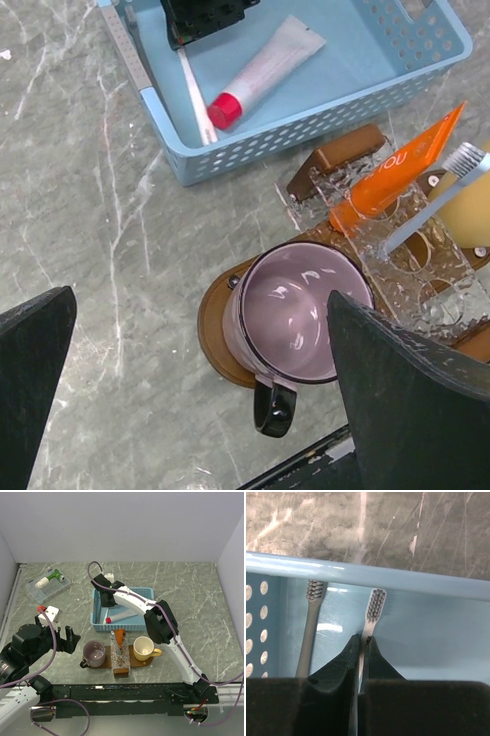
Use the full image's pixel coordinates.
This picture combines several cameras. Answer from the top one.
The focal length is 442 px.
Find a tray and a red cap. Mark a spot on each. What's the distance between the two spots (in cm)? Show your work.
Tray: pixel (215, 327), depth ≈ 34.5 cm
Red cap: pixel (224, 110), depth ≈ 39.7 cm
Offset across the image ≈ 18.6 cm
Depth offset = 39.7 - 34.5 = 5.2 cm
Distance = √(offset across the image² + depth offset²) = √(18.6² + 5.2²) = 19.3 cm
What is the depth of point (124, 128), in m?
0.409
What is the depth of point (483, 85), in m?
0.490
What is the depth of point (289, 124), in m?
0.350
